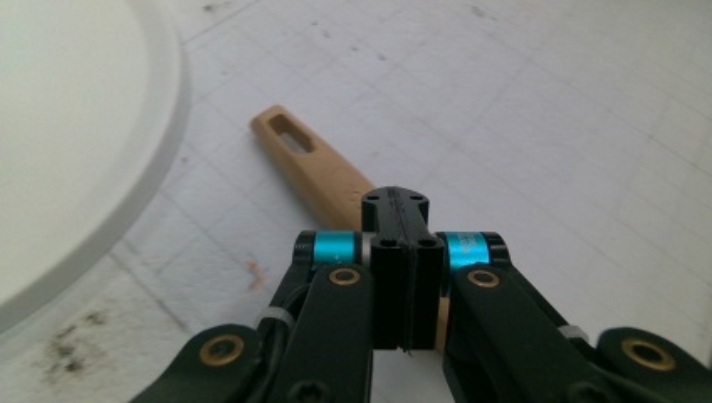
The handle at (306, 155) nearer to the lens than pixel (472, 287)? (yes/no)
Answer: no
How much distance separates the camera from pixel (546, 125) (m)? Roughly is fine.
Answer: The camera is 0.18 m from pixel (546, 125).
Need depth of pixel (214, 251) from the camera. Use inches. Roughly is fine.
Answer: Its depth is about 5 in.
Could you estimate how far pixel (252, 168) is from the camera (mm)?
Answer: About 145 mm from the camera.
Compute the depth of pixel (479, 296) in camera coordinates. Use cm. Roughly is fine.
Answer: 6 cm.
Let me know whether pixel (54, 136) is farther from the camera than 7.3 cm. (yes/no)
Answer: yes
